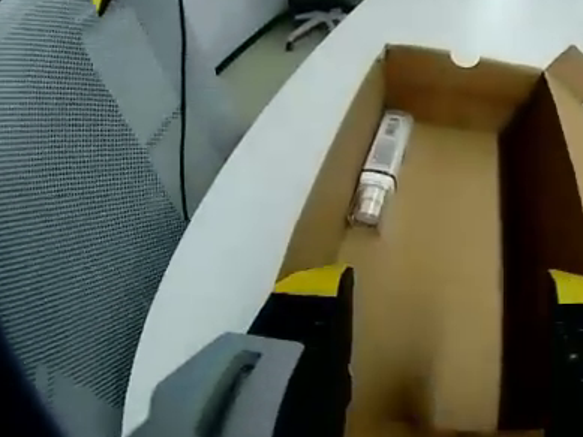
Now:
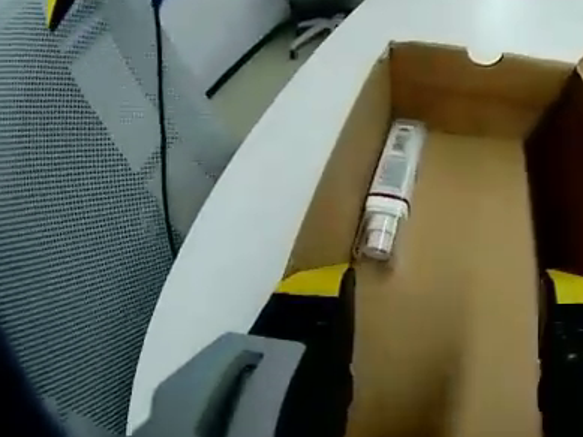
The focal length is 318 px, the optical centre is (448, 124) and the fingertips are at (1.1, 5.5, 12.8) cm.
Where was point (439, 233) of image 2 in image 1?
[420, 208]
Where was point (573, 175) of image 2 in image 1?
[535, 165]
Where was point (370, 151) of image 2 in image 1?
[365, 137]
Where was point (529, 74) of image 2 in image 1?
[503, 76]
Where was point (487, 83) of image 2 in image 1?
[467, 82]
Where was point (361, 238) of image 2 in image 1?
[355, 206]
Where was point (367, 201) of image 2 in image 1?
[361, 175]
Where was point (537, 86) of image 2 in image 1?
[509, 87]
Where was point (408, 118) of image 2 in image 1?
[398, 110]
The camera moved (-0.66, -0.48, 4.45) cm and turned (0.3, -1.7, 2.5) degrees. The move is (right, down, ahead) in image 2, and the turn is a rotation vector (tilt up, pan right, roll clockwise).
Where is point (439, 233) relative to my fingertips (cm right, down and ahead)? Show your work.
Match in image 1: (420, 208)
Lens distortion: too large to triangulate
Depth by eye ≈ 21.5 cm
Right of the camera ≈ -0.6 cm
Down from the camera ≈ 7.7 cm
Offset = (right, down, depth) - fingertips = (-0.6, 7.7, 21.5) - (1.1, 5.5, 12.8) = (-1.7, 2.2, 8.7) cm
If I closed now, would that point be between the fingertips? no
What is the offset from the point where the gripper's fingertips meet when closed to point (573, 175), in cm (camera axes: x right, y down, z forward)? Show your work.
Match in image 1: (535, 165)
Lens distortion: too large to triangulate
Depth by eye ≈ 21.0 cm
Right of the camera ≈ 8.8 cm
Down from the camera ≈ 3.6 cm
Offset = (right, down, depth) - fingertips = (8.8, 3.6, 21.0) - (1.1, 5.5, 12.8) = (7.7, -1.9, 8.2) cm
If I closed now, would that point be between the fingertips? no
